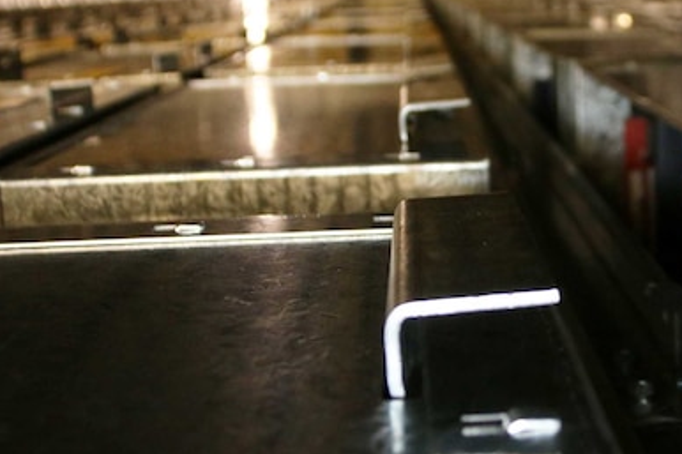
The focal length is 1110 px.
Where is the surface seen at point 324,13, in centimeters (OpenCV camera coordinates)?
(-10, -133, 693)

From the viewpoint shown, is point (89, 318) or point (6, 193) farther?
point (6, 193)

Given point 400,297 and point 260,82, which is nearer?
point 400,297

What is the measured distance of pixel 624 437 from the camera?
66cm

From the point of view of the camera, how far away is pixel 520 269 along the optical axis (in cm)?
73

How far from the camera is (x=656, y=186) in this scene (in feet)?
8.02

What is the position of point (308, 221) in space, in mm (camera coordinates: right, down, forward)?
(-30, -6, 1110)

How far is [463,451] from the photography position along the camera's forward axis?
0.58 meters

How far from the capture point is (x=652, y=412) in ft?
4.17

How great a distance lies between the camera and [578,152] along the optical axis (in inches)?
115

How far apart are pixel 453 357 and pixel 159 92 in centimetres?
191

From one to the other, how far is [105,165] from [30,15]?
9.80 meters

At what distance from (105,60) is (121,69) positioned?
0.62 metres

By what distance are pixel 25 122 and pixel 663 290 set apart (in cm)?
110

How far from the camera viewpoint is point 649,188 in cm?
248

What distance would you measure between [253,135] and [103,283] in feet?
2.59

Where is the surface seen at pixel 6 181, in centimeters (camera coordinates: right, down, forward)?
(-40, -6, 142)

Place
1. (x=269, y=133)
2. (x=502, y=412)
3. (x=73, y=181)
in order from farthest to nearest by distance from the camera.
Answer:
1. (x=269, y=133)
2. (x=73, y=181)
3. (x=502, y=412)

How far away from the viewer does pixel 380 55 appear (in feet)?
10.3

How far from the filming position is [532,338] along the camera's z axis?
692 millimetres

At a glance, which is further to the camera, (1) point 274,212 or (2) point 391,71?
(2) point 391,71

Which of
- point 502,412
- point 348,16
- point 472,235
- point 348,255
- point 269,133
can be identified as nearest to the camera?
point 502,412

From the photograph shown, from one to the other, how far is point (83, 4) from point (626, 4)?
1003 cm
